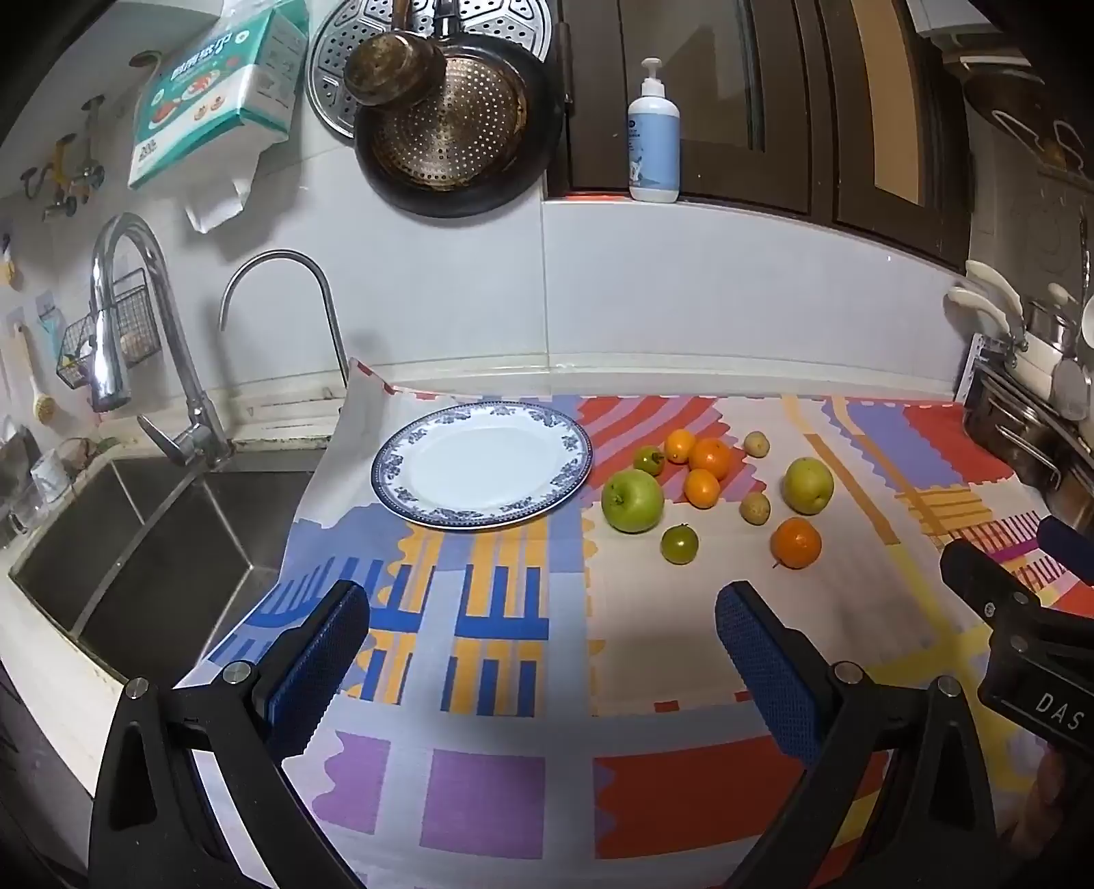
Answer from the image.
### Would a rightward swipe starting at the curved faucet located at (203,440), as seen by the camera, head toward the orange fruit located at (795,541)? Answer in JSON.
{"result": "yes"}

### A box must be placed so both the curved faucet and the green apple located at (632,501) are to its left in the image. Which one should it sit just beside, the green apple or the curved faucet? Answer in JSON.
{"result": "the green apple"}

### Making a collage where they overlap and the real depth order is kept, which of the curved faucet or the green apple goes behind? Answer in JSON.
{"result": "the curved faucet"}

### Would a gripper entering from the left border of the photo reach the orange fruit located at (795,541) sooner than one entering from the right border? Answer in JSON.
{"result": "no"}

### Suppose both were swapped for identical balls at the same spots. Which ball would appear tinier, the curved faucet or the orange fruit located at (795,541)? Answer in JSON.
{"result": "the curved faucet"}

